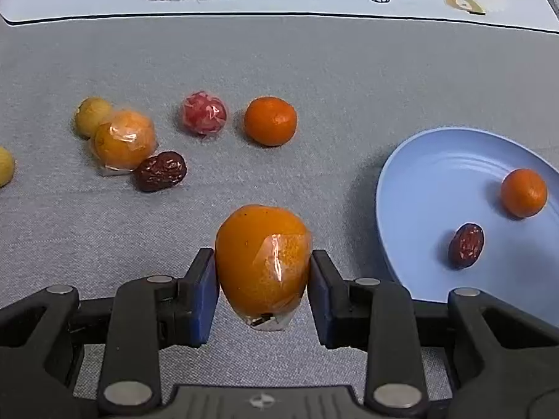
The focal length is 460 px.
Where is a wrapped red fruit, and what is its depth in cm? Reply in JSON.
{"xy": [204, 112], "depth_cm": 31.2}
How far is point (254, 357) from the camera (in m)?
0.220
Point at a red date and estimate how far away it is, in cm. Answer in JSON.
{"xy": [466, 244], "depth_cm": 26.9}
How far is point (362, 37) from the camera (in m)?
0.457
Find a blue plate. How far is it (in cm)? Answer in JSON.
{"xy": [409, 182], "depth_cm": 31.3}
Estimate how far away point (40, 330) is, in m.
0.074
